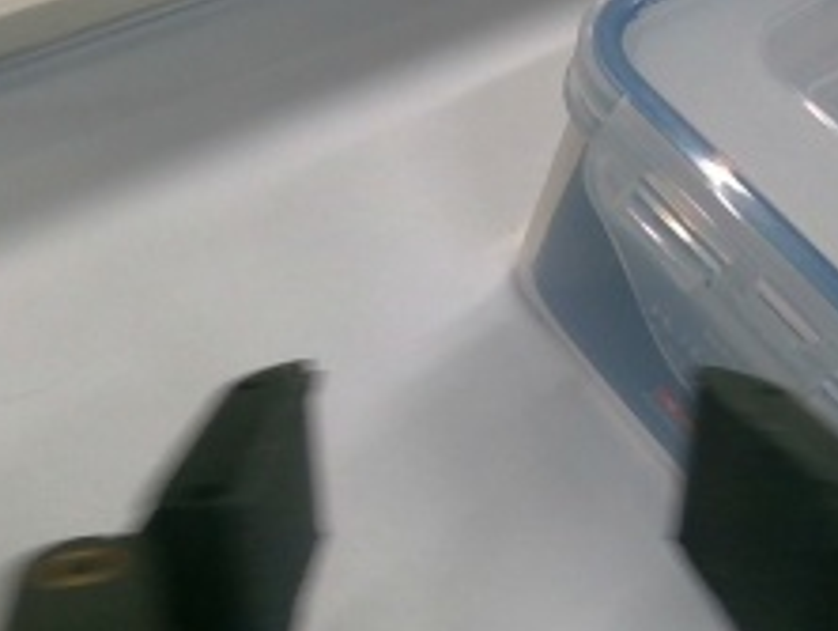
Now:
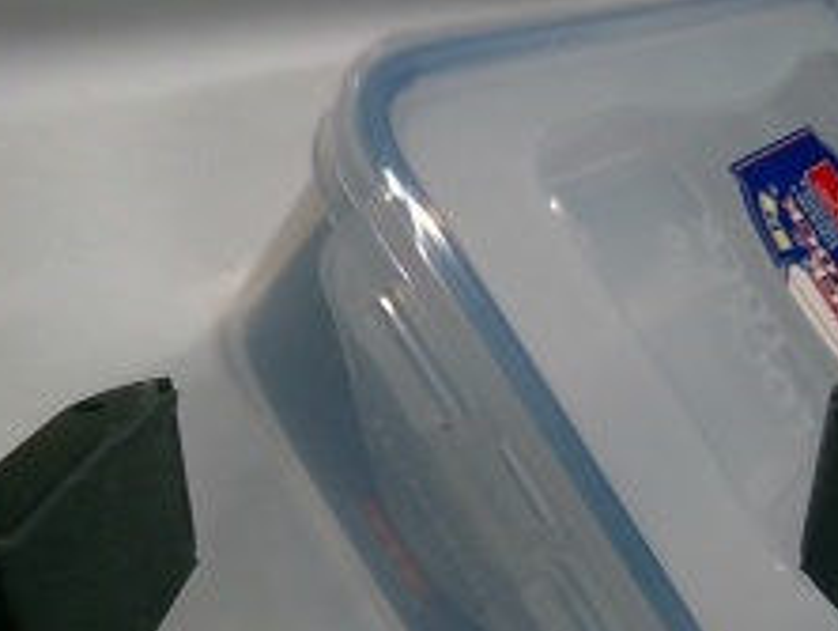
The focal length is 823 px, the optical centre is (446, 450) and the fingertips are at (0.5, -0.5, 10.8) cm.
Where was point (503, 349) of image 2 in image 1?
[749, 202]
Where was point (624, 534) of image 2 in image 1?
out of view
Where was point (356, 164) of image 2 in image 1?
[600, 88]
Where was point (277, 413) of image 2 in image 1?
[569, 339]
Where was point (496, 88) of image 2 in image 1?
[712, 1]
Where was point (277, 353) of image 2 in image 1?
[565, 285]
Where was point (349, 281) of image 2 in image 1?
[608, 182]
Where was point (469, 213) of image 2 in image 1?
[705, 104]
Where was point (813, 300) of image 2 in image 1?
out of view
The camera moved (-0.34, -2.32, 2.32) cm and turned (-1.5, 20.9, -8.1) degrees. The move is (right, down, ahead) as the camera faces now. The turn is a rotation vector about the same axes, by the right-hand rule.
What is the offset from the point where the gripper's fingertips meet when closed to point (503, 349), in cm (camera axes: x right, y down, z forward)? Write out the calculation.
Match in image 1: (749, 202)
Lens distortion: small
With the camera's turn undone = (749, 202) rotated by (1.5, -20.9, 8.1) degrees = (469, 218)
Disparity in y = 218 - 349 = -131 px
Pixels from centre = 218 - 450 = -232 px
Depth = (focal length * move down - pixels from centre * move ahead) / disparity = (823 * (-2.32) - (-232) * 2.32) / (-131) = (-1909.36 - (-538.24)) / (-131) = -1371.12 / (-131) = 10.5 cm
Right of the camera = (x - centre x) * depth / focal length = (503 - 446) * 10.5 / 823 = 0.7 cm
Down from the camera = (y - centre y) * depth / focal length = (349 - 450) * 10.5 / 823 = -1.3 cm
From the fingertips = (right, down, depth) - fingertips = (0.7, -1.3, 10.5) - (0.5, -0.5, 10.8) = (0.2, -0.8, -0.3) cm
Between the fingers? yes
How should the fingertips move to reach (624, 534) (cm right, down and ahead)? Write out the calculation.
Match in image 1: out of view, so can't triangulate
Depth ≈ 10.7 cm
Right of the camera = (x - centre x) * depth / focal length = (624 - 446) * 10.7 / 823 = 2.3 cm
Down from the camera = (y - centre y) * depth / focal length = (534 - 450) * 10.7 / 823 = 1.1 cm
From the fingertips = (right, down, depth) - fingertips = (2.3, 1.1, 10.7) - (0.5, -0.5, 10.8) = (1.8, 1.6, -0.1) cm
Between the fingers? maybe
